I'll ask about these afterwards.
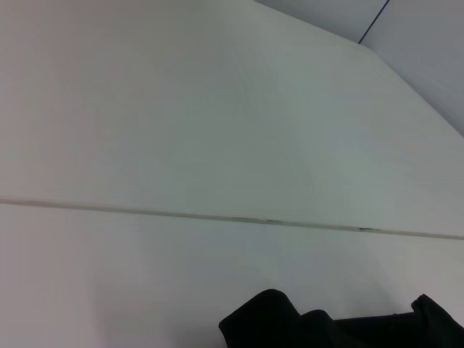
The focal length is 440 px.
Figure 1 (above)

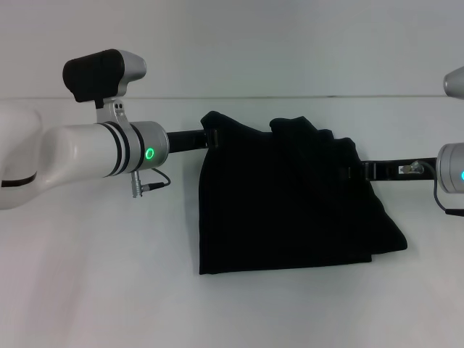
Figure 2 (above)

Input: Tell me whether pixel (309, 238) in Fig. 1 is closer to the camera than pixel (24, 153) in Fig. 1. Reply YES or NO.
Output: NO.
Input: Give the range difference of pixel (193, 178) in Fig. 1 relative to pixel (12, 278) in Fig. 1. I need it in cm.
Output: 12.9 cm.
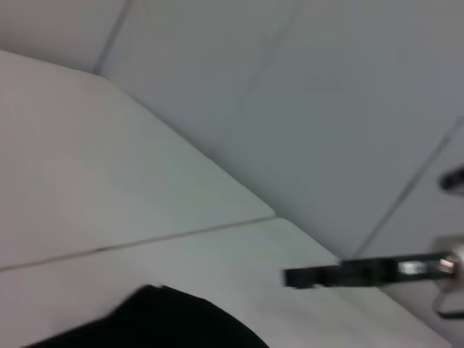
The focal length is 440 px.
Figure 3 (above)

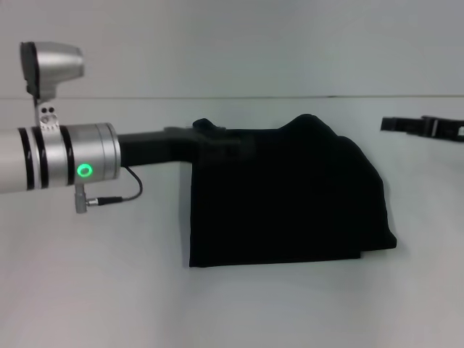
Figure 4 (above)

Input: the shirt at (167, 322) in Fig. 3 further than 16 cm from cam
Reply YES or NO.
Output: YES.
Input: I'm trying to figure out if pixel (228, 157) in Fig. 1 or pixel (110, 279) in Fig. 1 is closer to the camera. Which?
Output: Pixel (110, 279) in Fig. 1.
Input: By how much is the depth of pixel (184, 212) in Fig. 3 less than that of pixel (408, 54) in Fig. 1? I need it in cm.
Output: 28.2 cm.
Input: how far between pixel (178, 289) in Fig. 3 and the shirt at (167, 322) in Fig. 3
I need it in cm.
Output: 7.6 cm.
